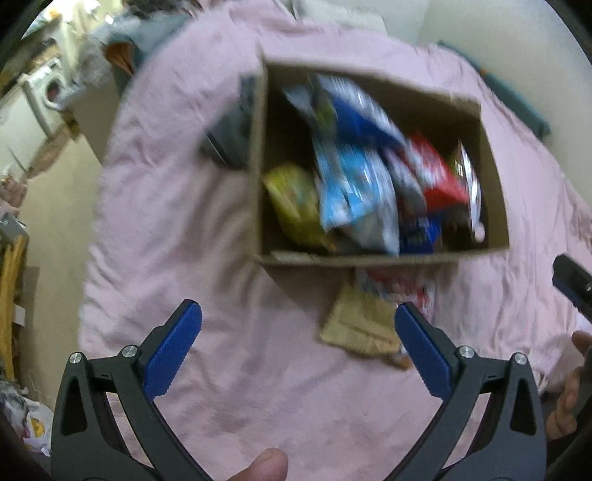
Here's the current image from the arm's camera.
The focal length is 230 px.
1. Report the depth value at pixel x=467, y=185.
Pixel x=467, y=185 sits about 18.9 cm away.
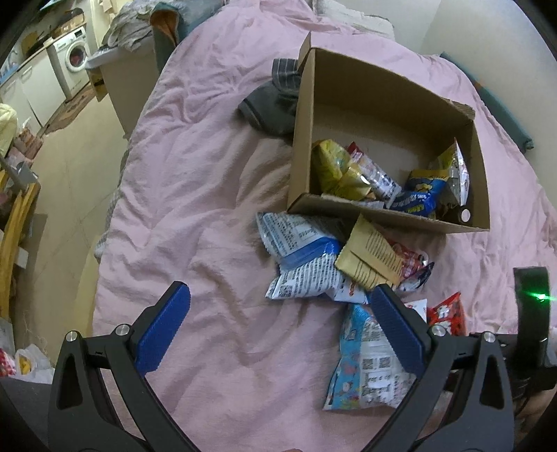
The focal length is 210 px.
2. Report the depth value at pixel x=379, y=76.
Pixel x=379, y=76 sits about 20.1 cm away.
